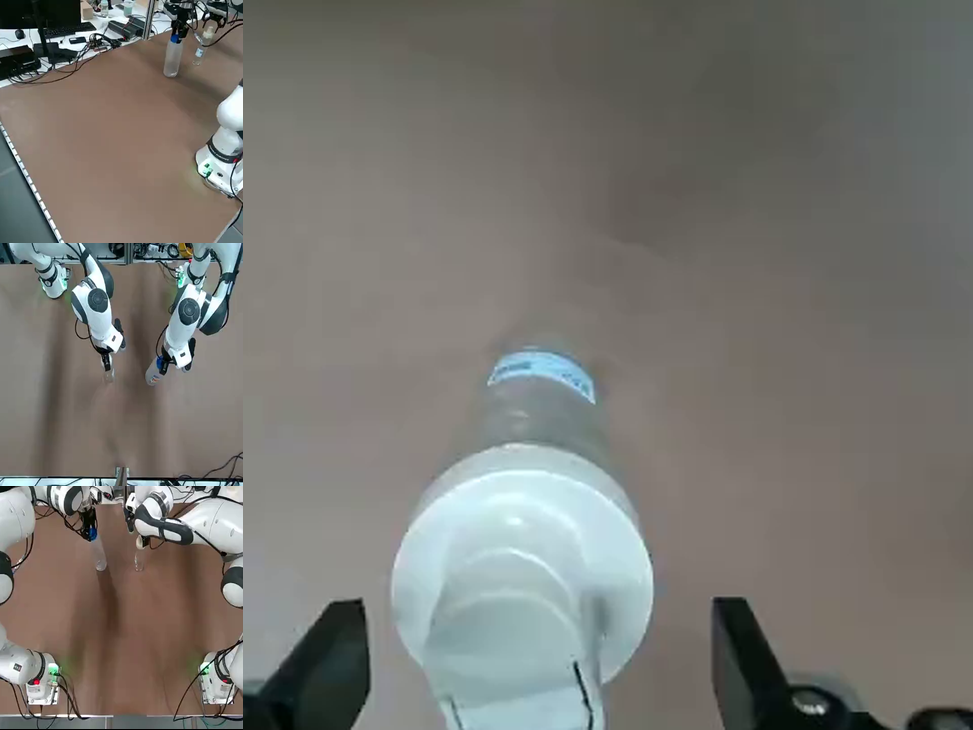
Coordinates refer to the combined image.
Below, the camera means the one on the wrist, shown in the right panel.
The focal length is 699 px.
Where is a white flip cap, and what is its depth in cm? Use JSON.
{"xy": [524, 597], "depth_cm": 11.9}
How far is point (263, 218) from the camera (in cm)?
35.0
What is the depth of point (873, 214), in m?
0.360
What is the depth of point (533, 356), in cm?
33.4
